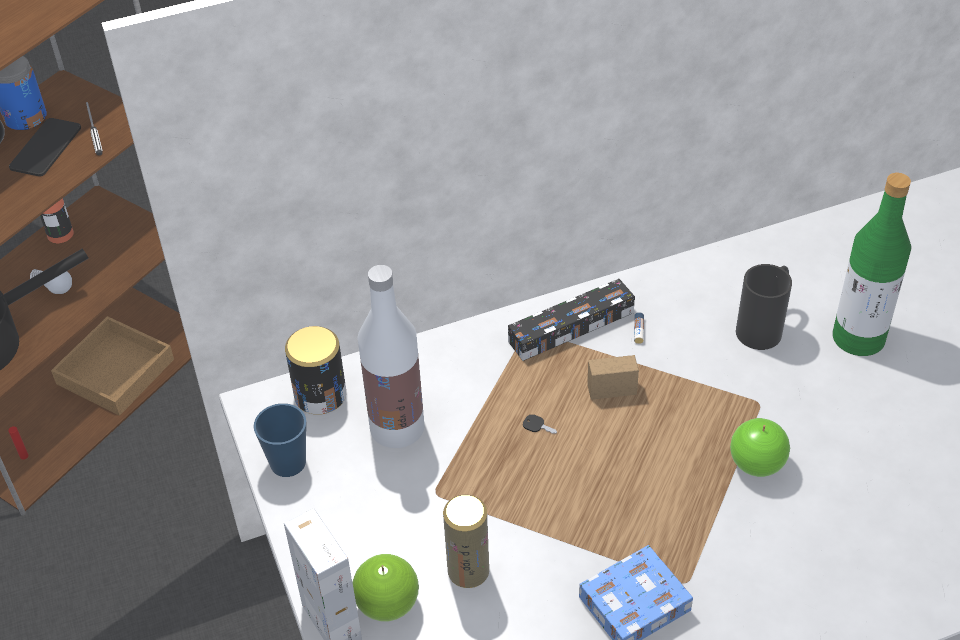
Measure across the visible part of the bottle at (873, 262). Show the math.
Physical size ≈ 7.4 cm
Edge pixels: (850, 257), (905, 270)
Size in the image = √((905 - 850)² + (270 - 257)²) = 57 px
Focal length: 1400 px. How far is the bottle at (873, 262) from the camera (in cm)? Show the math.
Depth = focal length × physical size / size in the image = 1400 × 7.4 / 57 = 181.8 cm
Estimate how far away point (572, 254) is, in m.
2.470
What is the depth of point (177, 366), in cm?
298.9
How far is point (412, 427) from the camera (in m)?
1.897
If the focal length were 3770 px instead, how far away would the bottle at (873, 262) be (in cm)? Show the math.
Depth = focal length × physical size / size in the image = 3770 × 7.4 / 57 = 489.4 cm
